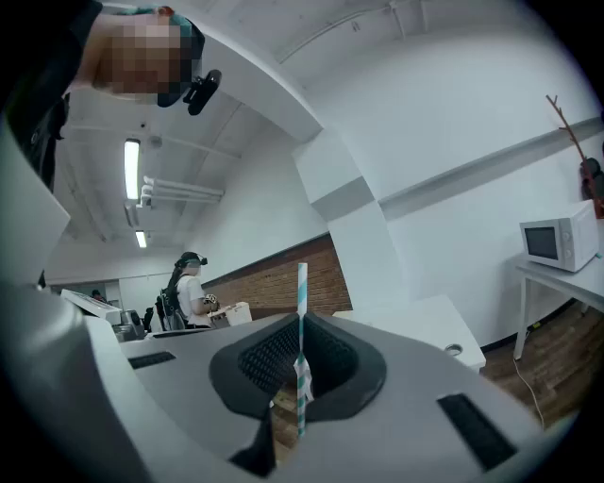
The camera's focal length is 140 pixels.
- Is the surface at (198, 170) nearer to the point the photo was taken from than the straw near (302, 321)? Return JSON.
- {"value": false}
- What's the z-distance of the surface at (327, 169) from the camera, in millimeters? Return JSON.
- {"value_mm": 905}
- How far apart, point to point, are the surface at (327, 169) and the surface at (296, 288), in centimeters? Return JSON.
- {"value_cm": 120.4}
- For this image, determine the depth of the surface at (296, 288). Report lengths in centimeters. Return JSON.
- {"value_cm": 151.1}
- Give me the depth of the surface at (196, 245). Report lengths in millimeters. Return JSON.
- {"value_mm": 3234}
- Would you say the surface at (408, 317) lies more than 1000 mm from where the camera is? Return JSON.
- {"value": false}
